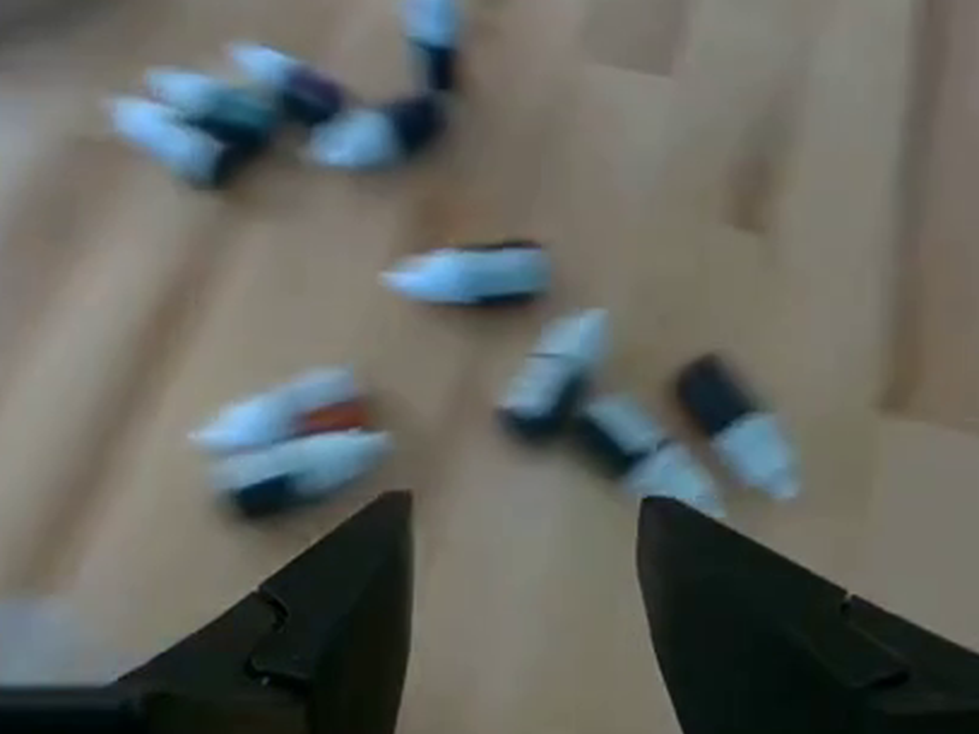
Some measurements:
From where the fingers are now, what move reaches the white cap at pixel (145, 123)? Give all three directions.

left: 0.13m, up: 0.05m, forward: 0.20m

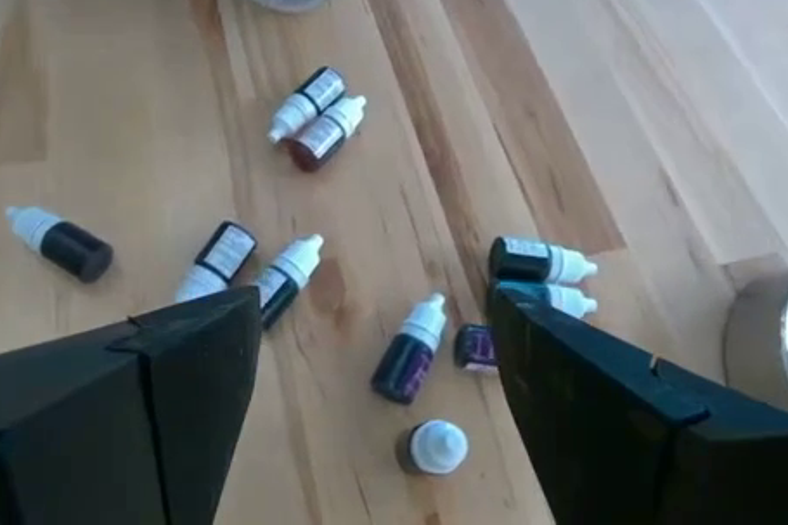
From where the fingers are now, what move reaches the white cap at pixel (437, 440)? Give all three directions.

right: 0.03m, down: 0.09m, forward: 0.06m

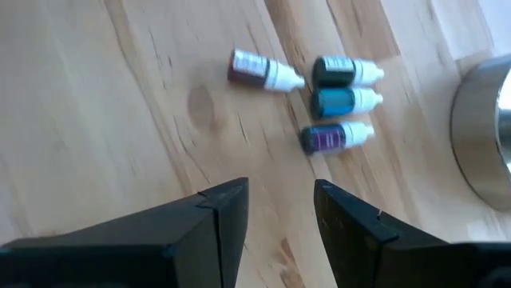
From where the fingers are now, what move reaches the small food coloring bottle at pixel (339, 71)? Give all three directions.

right: 0.04m, up: 0.04m, forward: 0.07m

